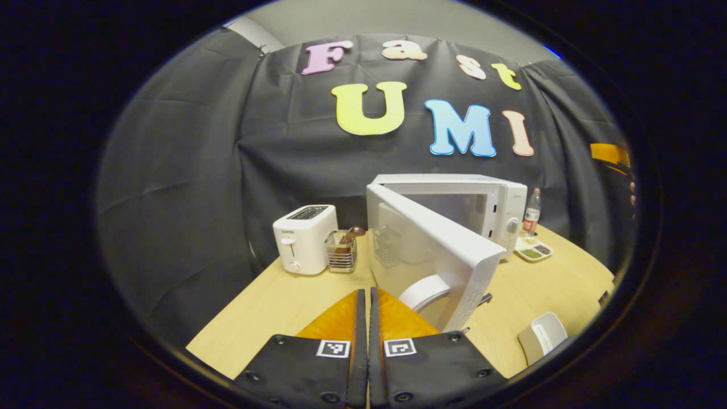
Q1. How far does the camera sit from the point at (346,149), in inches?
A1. It's about 29.1 inches away.

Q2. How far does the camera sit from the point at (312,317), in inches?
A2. It's about 12.6 inches away.

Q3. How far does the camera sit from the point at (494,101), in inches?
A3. It's about 25.0 inches away.

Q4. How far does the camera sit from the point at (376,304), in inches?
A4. It's about 4.4 inches away.

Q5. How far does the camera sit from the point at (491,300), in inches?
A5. It's about 11.6 inches away.

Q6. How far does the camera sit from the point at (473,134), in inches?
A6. It's about 27.7 inches away.

